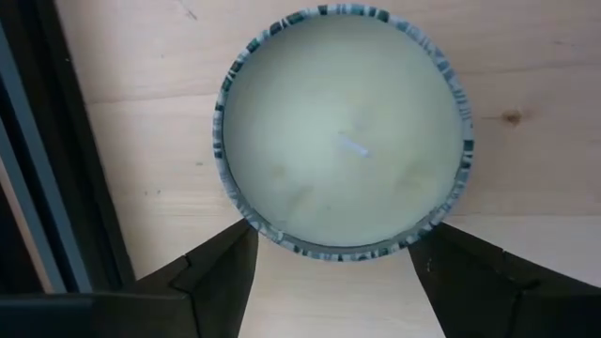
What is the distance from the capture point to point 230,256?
0.08m

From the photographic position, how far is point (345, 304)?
4.70 inches

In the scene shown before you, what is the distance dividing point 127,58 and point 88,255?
3.06 inches

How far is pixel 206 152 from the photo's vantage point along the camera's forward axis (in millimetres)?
105

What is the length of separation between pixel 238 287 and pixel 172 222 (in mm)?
52

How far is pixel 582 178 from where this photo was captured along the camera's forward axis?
8.2cm

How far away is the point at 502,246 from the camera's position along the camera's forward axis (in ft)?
0.31

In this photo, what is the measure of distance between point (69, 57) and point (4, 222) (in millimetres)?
78

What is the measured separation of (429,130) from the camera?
72 mm

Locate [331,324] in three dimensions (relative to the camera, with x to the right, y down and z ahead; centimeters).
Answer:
(1.2, 6.3, 12.5)

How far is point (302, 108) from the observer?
0.07 metres

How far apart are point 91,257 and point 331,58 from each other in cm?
11.9

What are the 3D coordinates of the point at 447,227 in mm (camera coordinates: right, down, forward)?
(43, 17, 90)

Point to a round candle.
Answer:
(343, 131)

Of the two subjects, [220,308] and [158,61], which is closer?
[220,308]

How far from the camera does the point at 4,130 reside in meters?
0.10

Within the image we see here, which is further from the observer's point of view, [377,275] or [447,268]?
[377,275]

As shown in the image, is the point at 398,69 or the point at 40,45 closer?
the point at 398,69
